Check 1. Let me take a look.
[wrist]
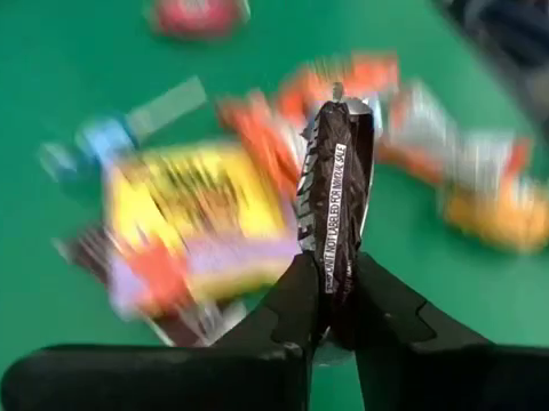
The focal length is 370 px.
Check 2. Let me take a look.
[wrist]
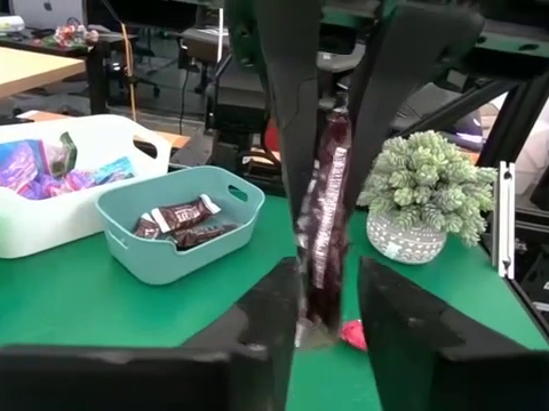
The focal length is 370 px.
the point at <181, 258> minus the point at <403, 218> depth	-6 cm
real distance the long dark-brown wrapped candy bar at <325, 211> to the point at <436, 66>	6 cm
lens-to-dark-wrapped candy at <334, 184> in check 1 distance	10 cm
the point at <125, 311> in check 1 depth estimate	14 cm
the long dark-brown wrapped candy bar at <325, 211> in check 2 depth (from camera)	12 cm
